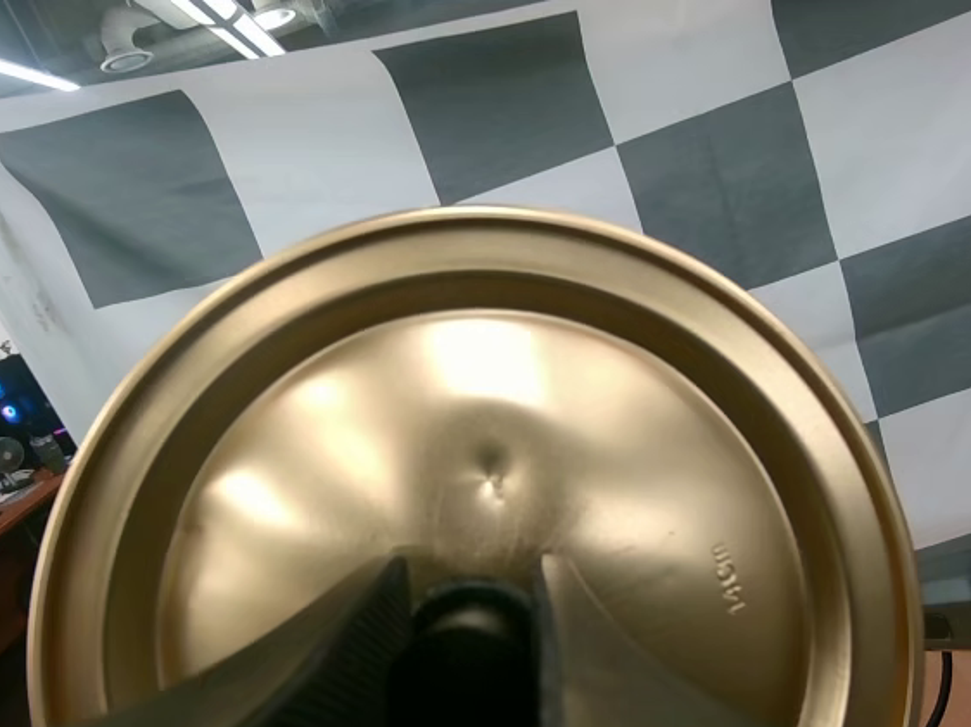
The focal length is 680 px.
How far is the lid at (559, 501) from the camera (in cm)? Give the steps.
True span ≈ 17.7 cm
Edge pixels: (84, 447), (908, 541)
Span in pixels = sqrt((908 - 84)^2 + (541 - 447)^2) = 829 px
Distance = focal length * true span / span in pixels = 680 * 17.7 / 829 = 14.5 cm
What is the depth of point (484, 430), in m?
0.152
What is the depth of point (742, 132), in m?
0.572
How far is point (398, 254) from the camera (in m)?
0.152
